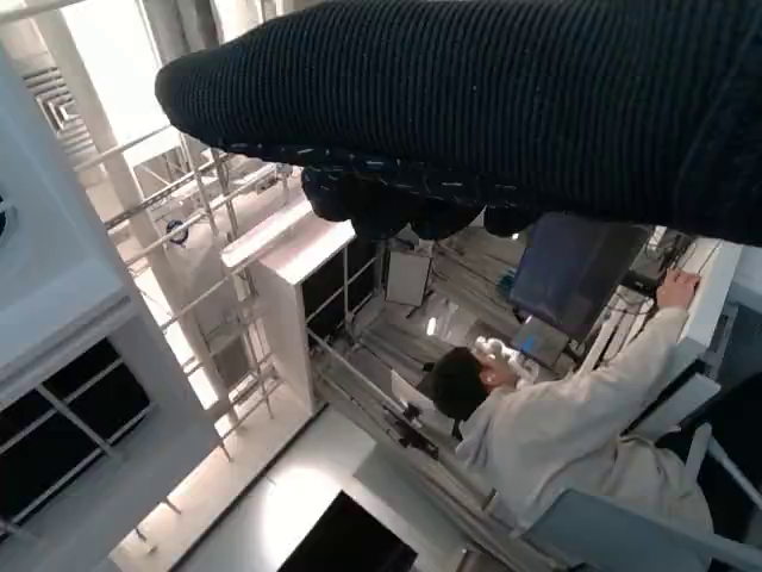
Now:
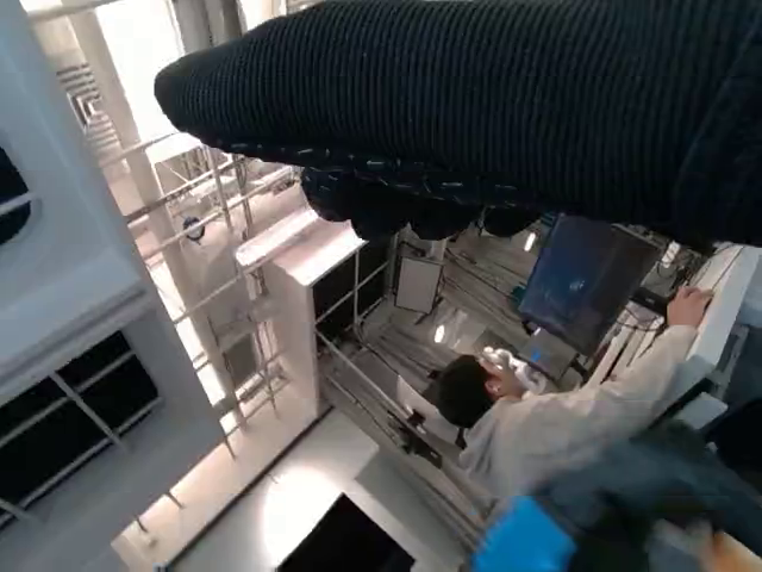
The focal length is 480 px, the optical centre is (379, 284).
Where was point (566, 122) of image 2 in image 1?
on the gripper
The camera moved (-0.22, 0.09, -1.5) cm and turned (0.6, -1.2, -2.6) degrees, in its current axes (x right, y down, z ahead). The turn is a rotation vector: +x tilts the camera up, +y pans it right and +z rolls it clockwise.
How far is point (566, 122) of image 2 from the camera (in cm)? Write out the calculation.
Match in image 1: it moves with the camera, so can't triangulate
Depth by eye ≈ 5.9 cm
